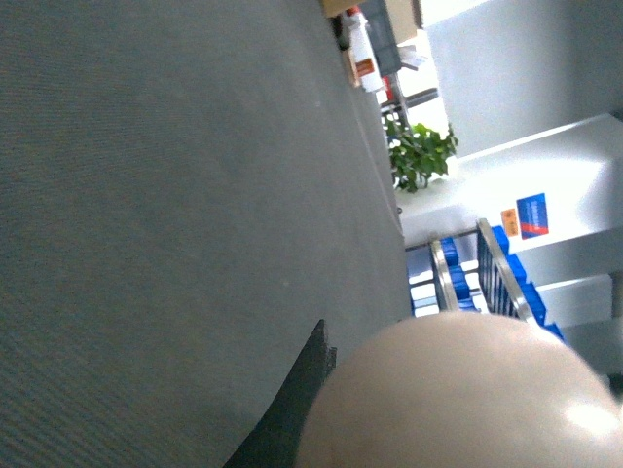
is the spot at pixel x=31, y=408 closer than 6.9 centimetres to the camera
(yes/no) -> no
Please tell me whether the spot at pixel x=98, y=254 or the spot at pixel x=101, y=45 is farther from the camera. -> the spot at pixel x=101, y=45
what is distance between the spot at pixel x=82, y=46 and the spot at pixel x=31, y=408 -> 16.6 centimetres
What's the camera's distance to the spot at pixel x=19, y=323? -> 13.5 centimetres
